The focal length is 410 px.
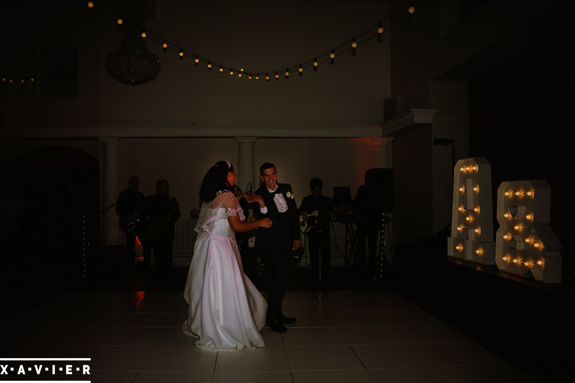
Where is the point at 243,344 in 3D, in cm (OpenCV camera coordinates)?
(-37, 126, 336)

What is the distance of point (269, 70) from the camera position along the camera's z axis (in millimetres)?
8180

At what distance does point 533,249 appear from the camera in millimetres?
3027

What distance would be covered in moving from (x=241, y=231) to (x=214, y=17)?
615 centimetres

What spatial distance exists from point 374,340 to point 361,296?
1.68 meters

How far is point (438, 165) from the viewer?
19.9ft

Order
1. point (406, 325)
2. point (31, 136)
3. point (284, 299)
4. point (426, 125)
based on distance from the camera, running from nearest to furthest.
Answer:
1. point (406, 325)
2. point (284, 299)
3. point (426, 125)
4. point (31, 136)

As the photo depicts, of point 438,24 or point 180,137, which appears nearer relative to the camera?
point 438,24

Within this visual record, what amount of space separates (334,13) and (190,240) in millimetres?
5399

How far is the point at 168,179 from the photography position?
8.30 m

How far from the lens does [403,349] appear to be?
3.41m

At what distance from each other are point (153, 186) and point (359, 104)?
4477 millimetres

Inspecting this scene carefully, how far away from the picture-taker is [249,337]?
3.39 m

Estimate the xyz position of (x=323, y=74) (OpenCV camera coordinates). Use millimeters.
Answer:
(723, -2358, 8234)

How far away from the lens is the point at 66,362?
10.2 feet

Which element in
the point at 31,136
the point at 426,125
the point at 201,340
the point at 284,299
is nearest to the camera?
the point at 201,340

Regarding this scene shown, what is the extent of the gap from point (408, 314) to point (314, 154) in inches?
178

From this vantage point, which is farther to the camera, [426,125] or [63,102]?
[63,102]

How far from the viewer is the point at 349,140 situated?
331 inches

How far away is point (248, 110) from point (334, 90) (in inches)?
70.2

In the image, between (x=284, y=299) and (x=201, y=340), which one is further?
(x=284, y=299)

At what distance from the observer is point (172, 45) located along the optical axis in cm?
790

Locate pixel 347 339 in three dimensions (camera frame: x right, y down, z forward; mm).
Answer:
(537, 1333, 3660)
